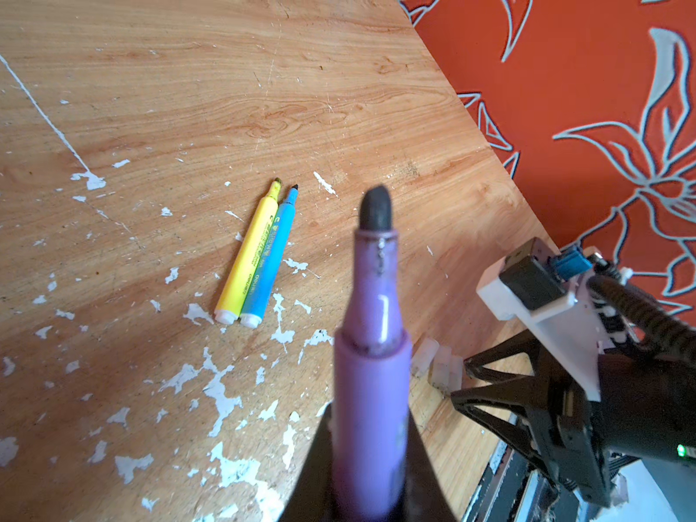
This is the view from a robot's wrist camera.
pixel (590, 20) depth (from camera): 421 millimetres
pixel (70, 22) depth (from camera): 228 millimetres
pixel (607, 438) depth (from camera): 179 millimetres
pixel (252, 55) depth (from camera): 308 millimetres
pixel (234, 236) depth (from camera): 233 millimetres
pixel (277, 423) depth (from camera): 203 millimetres
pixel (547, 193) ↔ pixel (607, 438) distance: 495 millimetres
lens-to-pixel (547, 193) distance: 554 millimetres
